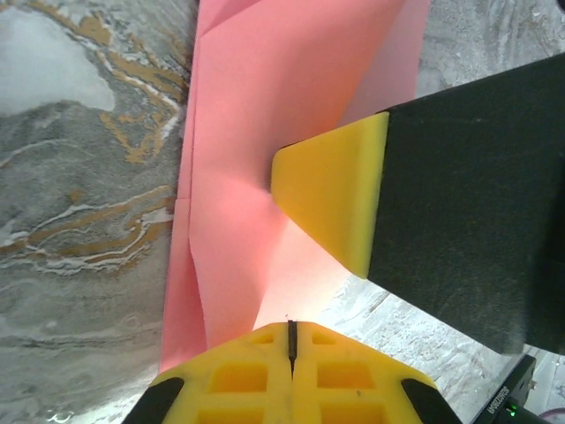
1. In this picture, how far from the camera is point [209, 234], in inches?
3.7 inches.
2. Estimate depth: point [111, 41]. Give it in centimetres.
6.9 centimetres.
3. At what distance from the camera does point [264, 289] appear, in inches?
4.5 inches.
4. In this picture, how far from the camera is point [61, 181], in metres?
0.069 metres.
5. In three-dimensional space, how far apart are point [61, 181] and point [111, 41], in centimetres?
3.0 centimetres.
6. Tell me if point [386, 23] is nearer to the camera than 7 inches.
Yes.
